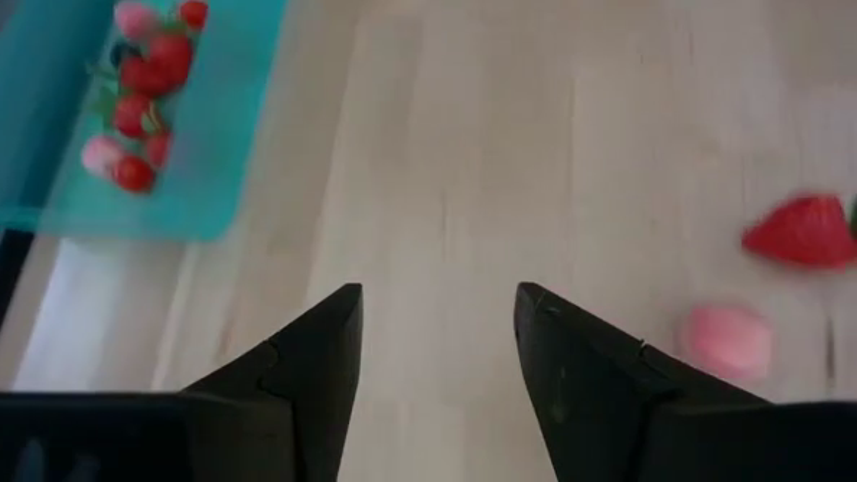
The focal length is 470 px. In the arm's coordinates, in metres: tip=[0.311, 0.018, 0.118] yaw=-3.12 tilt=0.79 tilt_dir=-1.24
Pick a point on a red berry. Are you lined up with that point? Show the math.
Red berry: pixel (800, 233)
Spot straight below the gripper: (499, 363)
Error right in the picture ~ 0.120 m
Error up in the picture ~ 0.042 m
Picture right, in the arm's axes = (cos(yaw), sin(yaw)) = (cos(-3.12), sin(-3.12)) = (-1.000, -0.022)
Picture up, in the arm's axes = (-sin(yaw), cos(yaw)) = (0.022, -1.000)
Move = error right * picture right + error up * picture up = 0.120 * (-1.000, -0.022) + 0.042 * (0.022, -1.000) = (-0.119, -0.045) m
Goal = tip + move = (0.311, 0.018) + (-0.119, -0.045) = (0.192, -0.027) m
Length of the move = sqrt((-0.119)**2 + (-0.045)**2) = 0.127 m
Lined up (within 0.02 m)? 0.127 >= 0.02, so no
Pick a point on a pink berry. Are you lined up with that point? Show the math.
Pink berry: pixel (727, 339)
Spot straight below the gripper: (499, 363)
Error right in the picture ~ 0.085 m
Error up in the picture ~ 0.003 m
Picture right, in the arm's axes = (cos(yaw), sin(yaw)) = (cos(-3.12), sin(-3.12)) = (-1.000, -0.022)
Picture up, in the arm's axes = (-sin(yaw), cos(yaw)) = (0.022, -1.000)
Move = error right * picture right + error up * picture up = 0.085 * (-1.000, -0.022) + 0.003 * (0.022, -1.000) = (-0.085, -0.005) m
Goal = tip + move = (0.311, 0.018) + (-0.085, -0.005) = (0.226, 0.013) m
Length of the move = sqrt((-0.085)**2 + (-0.005)**2) = 0.085 m
Lined up (within 0.02 m)? 0.085 >= 0.02, so no
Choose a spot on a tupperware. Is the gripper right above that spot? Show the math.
Tupperware: pixel (222, 121)
Spot straight below the gripper: (499, 363)
Error right in the picture ~ -0.149 m
Error up in the picture ~ 0.142 m
Picture right, in the arm's axes = (cos(yaw), sin(yaw)) = (cos(-3.12), sin(-3.12)) = (-1.000, -0.022)
Picture up, in the arm's axes = (-sin(yaw), cos(yaw)) = (0.022, -1.000)
Move = error right * picture right + error up * picture up = -0.149 * (-1.000, -0.022) + 0.142 * (0.022, -1.000) = (0.152, -0.139) m
Goal = tip + move = (0.311, 0.018) + (0.152, -0.139) = (0.463, -0.121) m
Length of the move = sqrt(0.152**2 + (-0.139)**2) = 0.206 m
Lined up (within 0.02 m)? 0.206 >= 0.02, so no
